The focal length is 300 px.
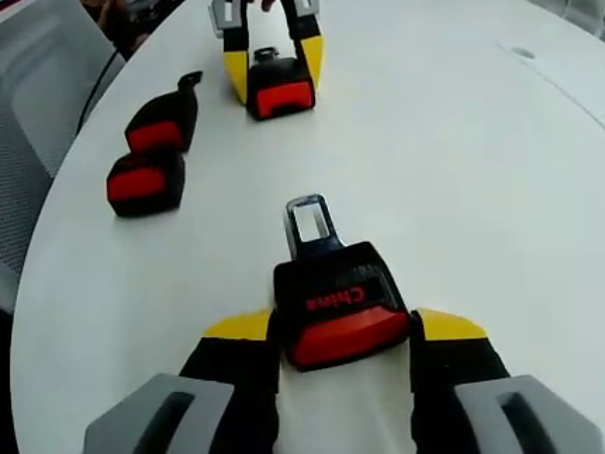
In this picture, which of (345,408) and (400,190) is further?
(400,190)

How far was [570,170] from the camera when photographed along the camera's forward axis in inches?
6.40

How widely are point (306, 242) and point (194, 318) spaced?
2.80 inches

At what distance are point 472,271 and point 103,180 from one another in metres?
0.285

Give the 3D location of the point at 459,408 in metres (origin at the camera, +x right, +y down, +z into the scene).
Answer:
(0.034, 0.043, 0.052)

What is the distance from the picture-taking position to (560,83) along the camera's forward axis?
0.242 metres

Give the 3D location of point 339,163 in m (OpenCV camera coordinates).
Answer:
(0.025, -0.042, 0.195)

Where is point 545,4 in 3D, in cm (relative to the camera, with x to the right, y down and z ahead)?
(325.4, -290.7, 212.3)

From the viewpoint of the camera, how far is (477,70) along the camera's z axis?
26.3 centimetres

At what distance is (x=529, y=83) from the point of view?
242mm

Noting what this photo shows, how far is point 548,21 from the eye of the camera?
455mm

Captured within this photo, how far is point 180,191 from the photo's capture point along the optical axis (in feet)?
0.617

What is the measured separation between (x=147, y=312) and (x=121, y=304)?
2.1 centimetres

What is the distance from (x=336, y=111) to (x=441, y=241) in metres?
0.141

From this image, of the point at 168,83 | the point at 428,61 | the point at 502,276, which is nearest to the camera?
the point at 502,276

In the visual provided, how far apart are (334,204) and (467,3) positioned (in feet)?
2.376

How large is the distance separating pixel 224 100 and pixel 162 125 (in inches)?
3.57

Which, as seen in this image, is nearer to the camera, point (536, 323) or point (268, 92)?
point (536, 323)

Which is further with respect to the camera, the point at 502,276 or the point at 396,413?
the point at 502,276

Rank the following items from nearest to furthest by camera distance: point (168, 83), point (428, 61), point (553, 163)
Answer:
point (553, 163) → point (428, 61) → point (168, 83)

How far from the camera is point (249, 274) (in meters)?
0.155

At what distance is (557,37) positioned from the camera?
367 mm

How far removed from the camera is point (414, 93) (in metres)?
0.240
